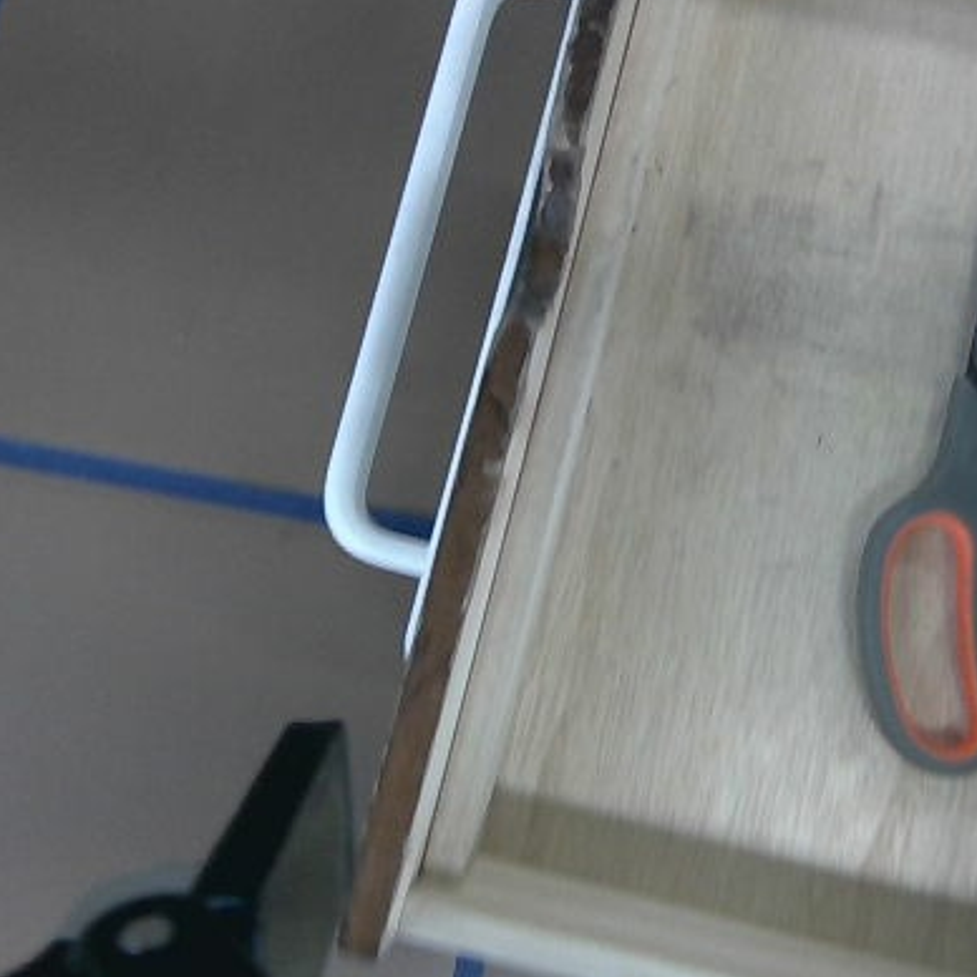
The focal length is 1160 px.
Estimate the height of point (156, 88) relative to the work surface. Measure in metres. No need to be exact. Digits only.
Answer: 0.00
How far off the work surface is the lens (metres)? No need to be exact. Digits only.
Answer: 0.43
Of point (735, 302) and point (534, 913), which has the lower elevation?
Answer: point (735, 302)
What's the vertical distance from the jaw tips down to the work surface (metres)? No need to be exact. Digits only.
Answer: 0.26
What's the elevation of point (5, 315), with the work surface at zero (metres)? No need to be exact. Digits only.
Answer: 0.00
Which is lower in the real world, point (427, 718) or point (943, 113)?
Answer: point (943, 113)
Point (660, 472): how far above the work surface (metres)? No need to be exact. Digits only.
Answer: 0.12
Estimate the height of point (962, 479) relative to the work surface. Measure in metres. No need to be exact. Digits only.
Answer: 0.13
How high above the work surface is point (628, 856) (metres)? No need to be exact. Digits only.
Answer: 0.12
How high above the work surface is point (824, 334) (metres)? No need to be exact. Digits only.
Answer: 0.11
